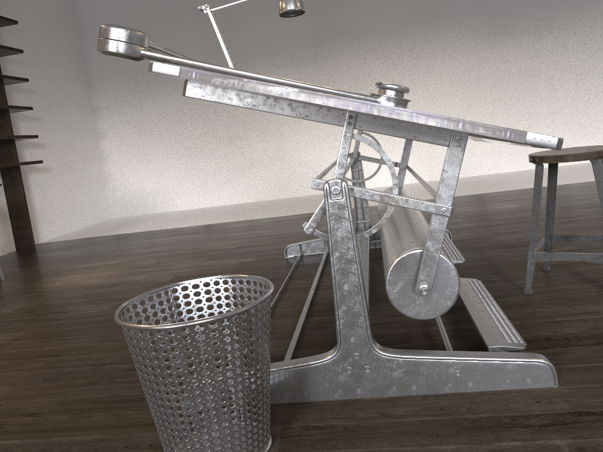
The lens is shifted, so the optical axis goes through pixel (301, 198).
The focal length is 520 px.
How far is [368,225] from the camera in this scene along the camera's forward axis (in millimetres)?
3071

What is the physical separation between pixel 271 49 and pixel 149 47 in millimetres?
5101

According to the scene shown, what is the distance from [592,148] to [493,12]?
14.9ft

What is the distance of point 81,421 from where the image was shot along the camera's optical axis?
145 cm

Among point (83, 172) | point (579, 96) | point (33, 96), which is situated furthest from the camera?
point (83, 172)

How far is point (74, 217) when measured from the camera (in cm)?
600

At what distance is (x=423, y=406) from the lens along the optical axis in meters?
1.29

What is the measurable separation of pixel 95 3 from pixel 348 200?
6306mm

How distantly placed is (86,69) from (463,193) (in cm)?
484

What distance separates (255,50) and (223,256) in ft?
11.8

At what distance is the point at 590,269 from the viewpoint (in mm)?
2168

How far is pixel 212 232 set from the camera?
4.49 m

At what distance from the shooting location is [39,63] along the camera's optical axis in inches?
224

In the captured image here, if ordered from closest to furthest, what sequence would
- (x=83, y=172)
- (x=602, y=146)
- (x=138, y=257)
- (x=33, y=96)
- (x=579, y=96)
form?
(x=602, y=146) < (x=138, y=257) < (x=33, y=96) < (x=579, y=96) < (x=83, y=172)

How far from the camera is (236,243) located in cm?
380

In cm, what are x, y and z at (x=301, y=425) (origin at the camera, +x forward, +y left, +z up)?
(128, 0, -56)

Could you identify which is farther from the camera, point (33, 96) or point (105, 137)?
point (105, 137)

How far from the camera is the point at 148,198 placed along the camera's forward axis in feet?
22.0

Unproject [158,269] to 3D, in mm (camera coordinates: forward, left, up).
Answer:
(3301, 908, -447)

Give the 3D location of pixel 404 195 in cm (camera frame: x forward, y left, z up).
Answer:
(257, -51, 2)

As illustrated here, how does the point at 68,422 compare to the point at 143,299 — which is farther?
the point at 68,422

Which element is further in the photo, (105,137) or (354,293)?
(105,137)

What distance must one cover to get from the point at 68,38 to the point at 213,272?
15.3 feet
